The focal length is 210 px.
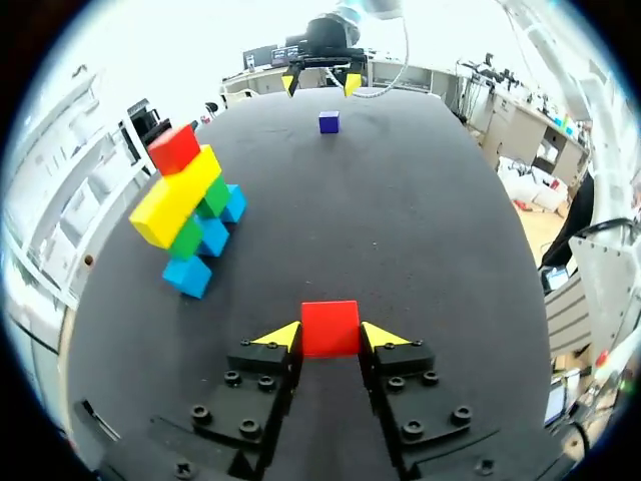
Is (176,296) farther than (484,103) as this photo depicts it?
No

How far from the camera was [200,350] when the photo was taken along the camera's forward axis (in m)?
0.135

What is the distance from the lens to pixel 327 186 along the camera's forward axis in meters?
0.233

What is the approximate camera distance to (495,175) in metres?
0.235

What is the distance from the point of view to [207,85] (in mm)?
1751

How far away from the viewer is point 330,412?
0.354 feet

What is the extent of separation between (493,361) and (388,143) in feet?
1.003

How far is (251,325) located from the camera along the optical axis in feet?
0.487

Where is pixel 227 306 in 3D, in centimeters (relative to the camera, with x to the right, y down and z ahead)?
(-8.7, 5.1, 15.9)

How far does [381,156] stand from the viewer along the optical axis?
0.871 feet

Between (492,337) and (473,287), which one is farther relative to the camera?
(473,287)

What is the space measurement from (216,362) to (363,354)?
0.382ft

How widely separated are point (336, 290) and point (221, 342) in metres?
0.103

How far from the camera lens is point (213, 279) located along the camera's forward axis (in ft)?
0.572

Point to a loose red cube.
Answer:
(331, 327)

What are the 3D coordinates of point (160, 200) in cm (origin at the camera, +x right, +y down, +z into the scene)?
(-11.8, -3.1, 10.9)

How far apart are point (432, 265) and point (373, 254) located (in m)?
0.053

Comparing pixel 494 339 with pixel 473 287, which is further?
pixel 473 287
